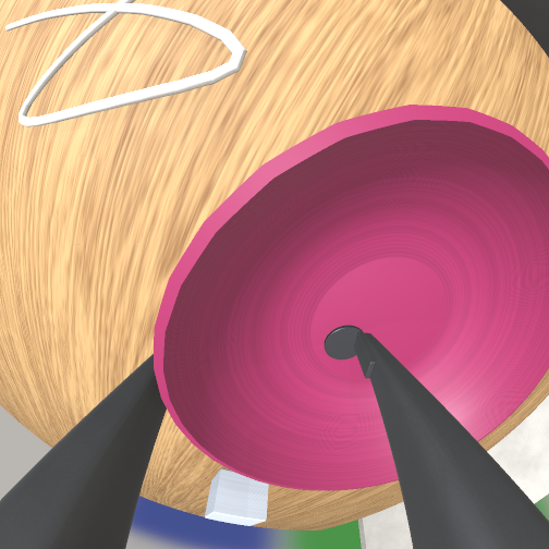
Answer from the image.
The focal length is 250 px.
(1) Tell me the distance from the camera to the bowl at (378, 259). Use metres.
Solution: 0.096 m
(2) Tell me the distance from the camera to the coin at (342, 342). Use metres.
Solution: 0.111 m
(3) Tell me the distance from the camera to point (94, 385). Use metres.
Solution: 0.149 m
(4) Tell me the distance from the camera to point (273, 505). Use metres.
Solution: 0.252 m
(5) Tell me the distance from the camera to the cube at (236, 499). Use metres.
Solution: 0.165 m
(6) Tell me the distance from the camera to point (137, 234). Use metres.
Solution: 0.099 m
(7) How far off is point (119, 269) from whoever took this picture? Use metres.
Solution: 0.106 m
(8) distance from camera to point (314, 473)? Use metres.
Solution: 0.105 m
